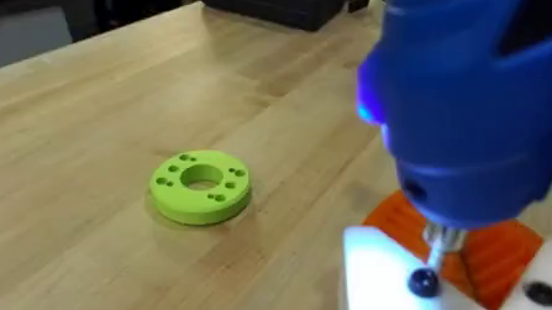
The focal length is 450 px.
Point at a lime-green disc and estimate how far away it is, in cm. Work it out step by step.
Pixel: (199, 184)
Opposite edges: (150, 187), (250, 187)
Size in the image = 250 − 150 = 100 px
True size ≈ 8.7 cm
Distance from the camera = focal length × true size ÷ size in the image = 450 × 8.7 ÷ 100 = 39.1 cm
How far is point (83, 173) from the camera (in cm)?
42.9
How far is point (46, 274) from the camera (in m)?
0.34
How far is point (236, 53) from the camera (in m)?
0.68
